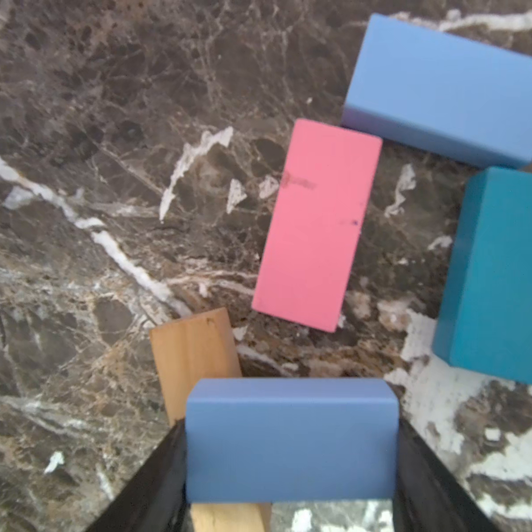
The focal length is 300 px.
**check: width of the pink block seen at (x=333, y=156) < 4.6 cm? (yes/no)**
Yes.

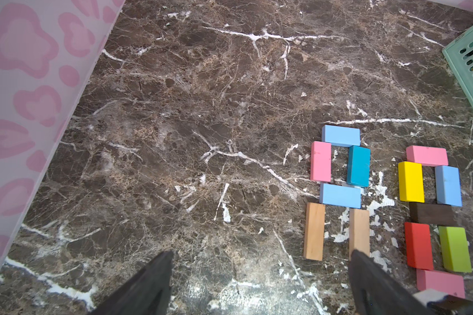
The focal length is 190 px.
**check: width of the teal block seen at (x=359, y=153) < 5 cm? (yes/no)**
Yes.

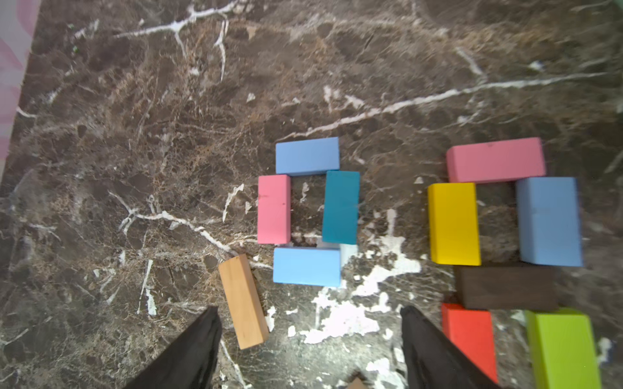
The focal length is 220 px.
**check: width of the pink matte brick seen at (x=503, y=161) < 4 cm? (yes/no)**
Yes.

